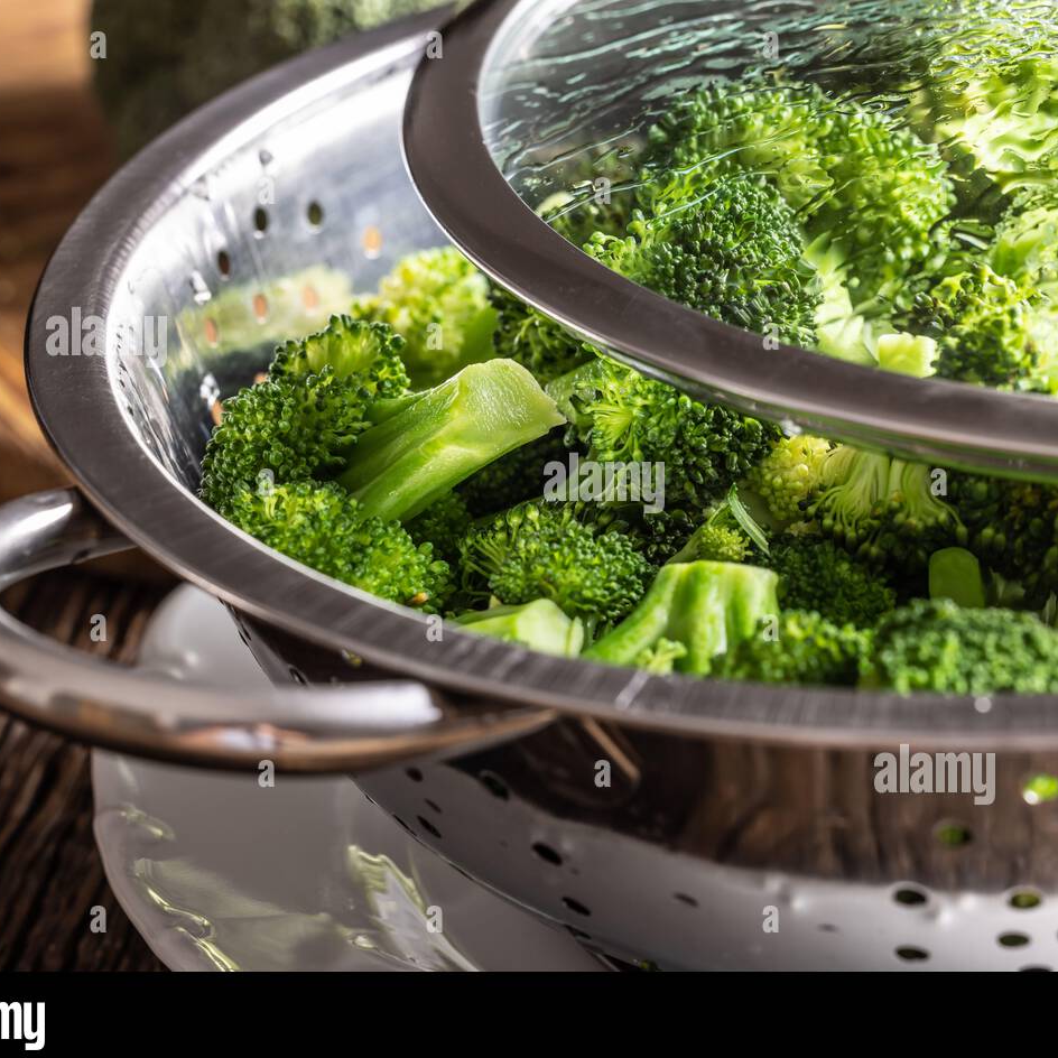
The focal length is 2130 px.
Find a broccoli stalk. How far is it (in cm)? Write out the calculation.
Position in the image: (444, 437)
Edges: (347, 490), (537, 384)
Apparent span = sqrt((537 - 347)^2 + (490 - 384)^2) = 218 px
Real span ≈ 3.8 cm
Distance from the camera = focal length * real span / apparent span = 2130 * 3.8 / 218 = 37.1 cm
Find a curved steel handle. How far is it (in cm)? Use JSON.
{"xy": [158, 695], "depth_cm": 29.4}
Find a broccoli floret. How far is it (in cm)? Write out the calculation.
Position in the image: (372, 433)
Edges: (206, 451), (559, 416)
Apparent span = sqrt((559 - 206)^2 + (451 - 416)^2) = 355 px
Real span ≈ 6.1 cm
Distance from the camera = focal length * real span / apparent span = 2130 * 6.1 / 355 = 36.6 cm
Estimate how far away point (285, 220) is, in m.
0.42
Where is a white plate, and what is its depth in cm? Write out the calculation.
Position in the image: (285, 855)
Edges: (93, 755), (595, 970)
Apparent span = sqrt((595 - 93)^2 + (970 - 755)^2) = 546 px
Real span ≈ 9.7 cm
Distance from the camera = focal length * real span / apparent span = 2130 * 9.7 / 546 = 37.8 cm
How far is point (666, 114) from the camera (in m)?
0.37
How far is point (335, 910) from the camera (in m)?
0.37
